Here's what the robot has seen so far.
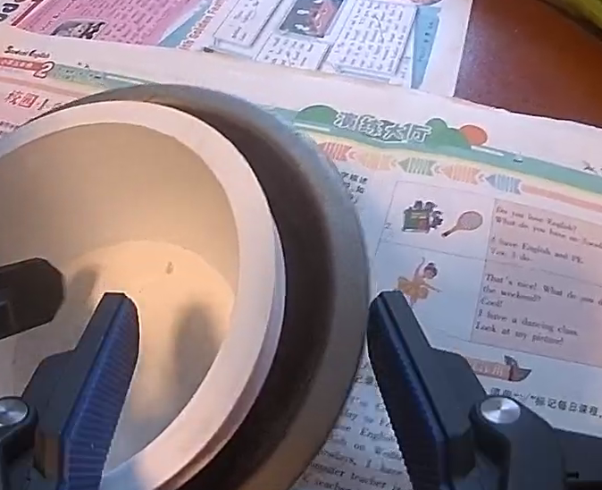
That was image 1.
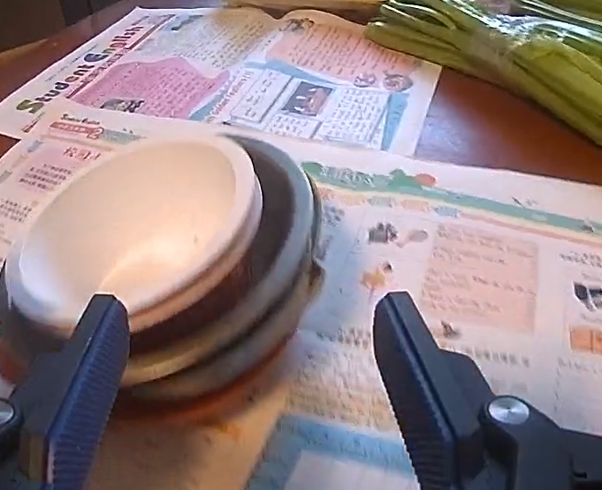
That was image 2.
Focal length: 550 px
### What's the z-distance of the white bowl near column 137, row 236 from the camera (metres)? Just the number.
0.240

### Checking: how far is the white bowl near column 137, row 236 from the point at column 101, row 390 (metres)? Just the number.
0.149

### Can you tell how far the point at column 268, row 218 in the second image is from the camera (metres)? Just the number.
0.206

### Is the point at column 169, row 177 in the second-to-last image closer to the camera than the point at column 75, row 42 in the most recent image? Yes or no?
yes

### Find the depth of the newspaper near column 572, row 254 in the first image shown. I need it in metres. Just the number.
0.213

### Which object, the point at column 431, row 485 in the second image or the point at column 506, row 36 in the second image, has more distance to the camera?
point at column 506, row 36 in the second image

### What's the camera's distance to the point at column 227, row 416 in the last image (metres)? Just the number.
0.241

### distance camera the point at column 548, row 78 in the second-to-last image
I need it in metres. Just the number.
0.278

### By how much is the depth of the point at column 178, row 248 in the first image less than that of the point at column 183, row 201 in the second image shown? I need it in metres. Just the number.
0.076

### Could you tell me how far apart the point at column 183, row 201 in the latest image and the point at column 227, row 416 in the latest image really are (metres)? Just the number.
0.099

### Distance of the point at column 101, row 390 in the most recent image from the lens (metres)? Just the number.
0.099

